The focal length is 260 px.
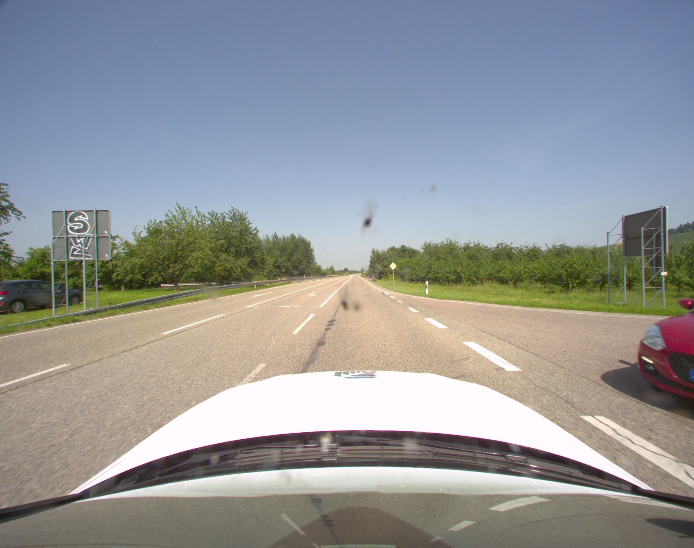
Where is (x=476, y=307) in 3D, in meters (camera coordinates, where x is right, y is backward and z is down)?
(5.48, -11.38, 1.51)

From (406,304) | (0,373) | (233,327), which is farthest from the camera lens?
(406,304)

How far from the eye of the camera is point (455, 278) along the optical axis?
31.7 m

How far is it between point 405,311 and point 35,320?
1300cm

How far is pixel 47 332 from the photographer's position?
23.2 feet

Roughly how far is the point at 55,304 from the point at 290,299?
37.6ft

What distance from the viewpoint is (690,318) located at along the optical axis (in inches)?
120

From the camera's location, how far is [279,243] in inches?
2986

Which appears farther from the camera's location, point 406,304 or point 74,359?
point 406,304

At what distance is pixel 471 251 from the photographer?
61.8 m

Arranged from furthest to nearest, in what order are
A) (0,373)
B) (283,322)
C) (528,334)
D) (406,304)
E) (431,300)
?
(431,300), (406,304), (283,322), (528,334), (0,373)

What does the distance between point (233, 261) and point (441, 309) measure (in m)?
27.4

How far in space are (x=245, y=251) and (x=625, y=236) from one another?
1329 inches

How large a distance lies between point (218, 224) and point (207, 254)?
25.3 ft

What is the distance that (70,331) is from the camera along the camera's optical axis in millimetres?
7145

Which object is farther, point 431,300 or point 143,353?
point 431,300

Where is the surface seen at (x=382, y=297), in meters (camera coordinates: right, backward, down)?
(1.92, -16.15, 1.55)

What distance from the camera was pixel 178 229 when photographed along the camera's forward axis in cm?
2559

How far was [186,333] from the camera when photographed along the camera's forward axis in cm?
679

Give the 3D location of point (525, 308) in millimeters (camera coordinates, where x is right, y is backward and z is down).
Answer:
(7218, -10814, 1493)

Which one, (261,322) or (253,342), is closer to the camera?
(253,342)

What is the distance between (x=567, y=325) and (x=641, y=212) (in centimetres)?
801

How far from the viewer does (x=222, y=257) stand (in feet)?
98.6
